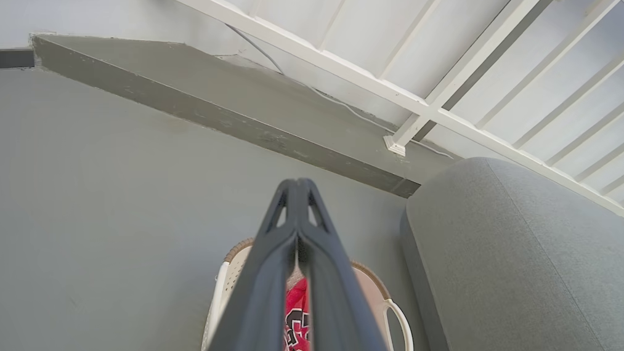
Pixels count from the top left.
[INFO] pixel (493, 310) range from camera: 50.1 cm
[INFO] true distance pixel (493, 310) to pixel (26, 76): 101.6 cm
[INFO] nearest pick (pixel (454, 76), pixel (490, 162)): pixel (490, 162)
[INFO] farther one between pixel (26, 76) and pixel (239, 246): pixel (26, 76)
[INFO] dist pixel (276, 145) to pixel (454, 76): 54.2 cm
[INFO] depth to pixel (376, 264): 74.6 cm
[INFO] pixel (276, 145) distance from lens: 81.8 cm
